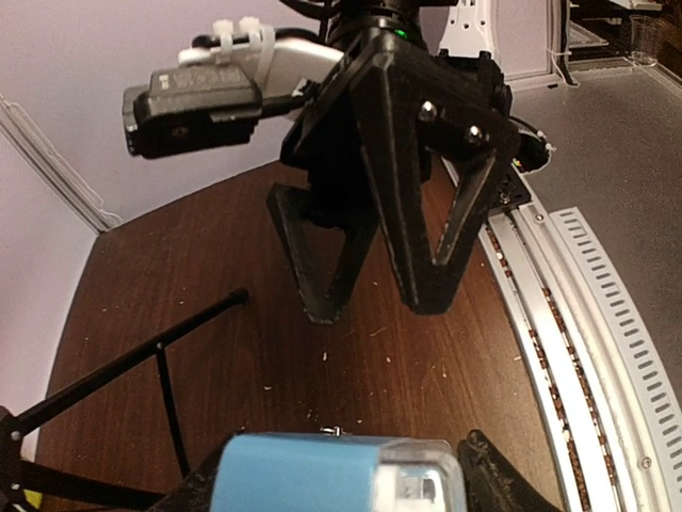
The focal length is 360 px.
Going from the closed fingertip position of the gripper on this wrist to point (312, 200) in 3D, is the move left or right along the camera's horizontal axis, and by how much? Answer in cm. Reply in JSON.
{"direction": "left", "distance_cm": 2.2}

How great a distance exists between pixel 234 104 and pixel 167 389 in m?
0.254

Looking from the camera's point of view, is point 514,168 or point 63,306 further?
point 63,306

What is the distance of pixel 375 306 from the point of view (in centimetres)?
36.8

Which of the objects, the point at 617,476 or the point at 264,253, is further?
the point at 264,253

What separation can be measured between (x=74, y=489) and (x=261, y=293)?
0.298 m

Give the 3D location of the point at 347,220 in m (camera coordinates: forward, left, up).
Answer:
(0.202, 0.001, 0.026)

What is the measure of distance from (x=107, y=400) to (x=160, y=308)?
155mm

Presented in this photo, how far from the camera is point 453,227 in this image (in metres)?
0.122

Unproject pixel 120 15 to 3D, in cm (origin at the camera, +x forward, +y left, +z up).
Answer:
(39.3, 36.5, 39.9)

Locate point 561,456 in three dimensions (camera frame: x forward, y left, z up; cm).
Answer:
(23.1, -17.2, -15.5)

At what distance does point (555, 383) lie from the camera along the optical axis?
0.879ft

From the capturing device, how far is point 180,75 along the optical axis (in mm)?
108

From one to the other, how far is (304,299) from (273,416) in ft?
0.662

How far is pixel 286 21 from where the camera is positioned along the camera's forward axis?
0.459 m

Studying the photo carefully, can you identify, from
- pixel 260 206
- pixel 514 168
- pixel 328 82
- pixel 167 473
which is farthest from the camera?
pixel 260 206

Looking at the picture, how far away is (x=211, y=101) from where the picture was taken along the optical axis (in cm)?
11.4

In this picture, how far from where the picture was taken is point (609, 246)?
31.8 cm

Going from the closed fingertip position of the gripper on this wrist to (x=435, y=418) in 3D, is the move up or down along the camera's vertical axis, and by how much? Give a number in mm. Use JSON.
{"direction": "down", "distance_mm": 78}

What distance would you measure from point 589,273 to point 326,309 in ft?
0.938

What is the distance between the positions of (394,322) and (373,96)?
272 mm

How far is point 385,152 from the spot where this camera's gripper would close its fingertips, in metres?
0.090

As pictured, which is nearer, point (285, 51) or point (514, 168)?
point (285, 51)

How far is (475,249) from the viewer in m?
0.371

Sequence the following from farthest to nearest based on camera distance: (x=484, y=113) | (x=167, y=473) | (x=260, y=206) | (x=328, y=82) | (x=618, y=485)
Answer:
(x=260, y=206)
(x=167, y=473)
(x=618, y=485)
(x=328, y=82)
(x=484, y=113)

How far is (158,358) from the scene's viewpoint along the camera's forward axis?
26.6cm

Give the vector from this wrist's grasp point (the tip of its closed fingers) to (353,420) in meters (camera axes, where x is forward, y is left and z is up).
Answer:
(0.211, -0.001, -0.086)
